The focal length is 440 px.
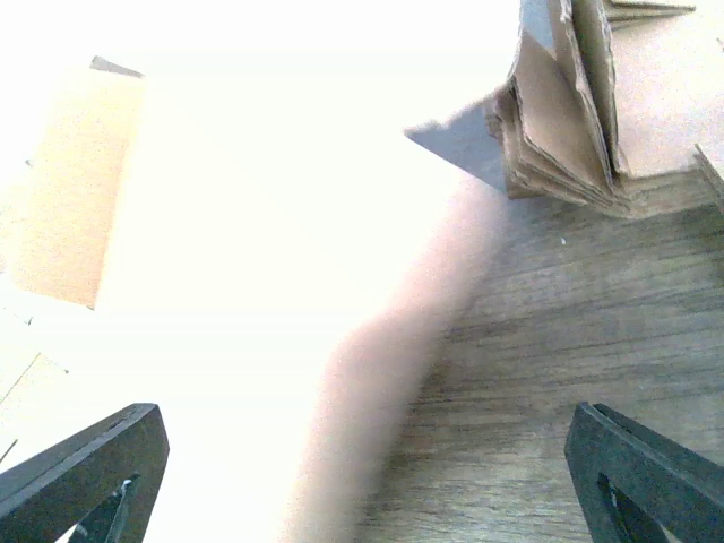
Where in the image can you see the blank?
[227, 226]

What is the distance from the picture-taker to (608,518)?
0.085 metres

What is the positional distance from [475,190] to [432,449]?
0.125 m

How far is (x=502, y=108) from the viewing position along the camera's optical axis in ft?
0.512

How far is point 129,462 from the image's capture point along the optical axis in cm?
8.8

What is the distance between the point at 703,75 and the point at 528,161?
0.273ft

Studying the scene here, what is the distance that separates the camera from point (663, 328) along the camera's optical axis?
0.146 meters

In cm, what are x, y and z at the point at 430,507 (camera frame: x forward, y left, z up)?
(16.1, -2.6, -8.7)

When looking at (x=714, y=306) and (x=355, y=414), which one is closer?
(x=714, y=306)

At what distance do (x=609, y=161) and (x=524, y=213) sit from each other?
55mm

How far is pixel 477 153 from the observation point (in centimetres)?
23.3

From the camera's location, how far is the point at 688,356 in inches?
5.47

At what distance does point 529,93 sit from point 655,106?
0.051 m

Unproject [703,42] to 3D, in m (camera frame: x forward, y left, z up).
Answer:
(0.169, -0.133, 0.088)

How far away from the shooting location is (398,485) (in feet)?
0.563

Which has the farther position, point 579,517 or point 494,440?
point 494,440

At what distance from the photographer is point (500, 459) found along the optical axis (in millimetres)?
156

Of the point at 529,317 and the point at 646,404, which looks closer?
the point at 646,404
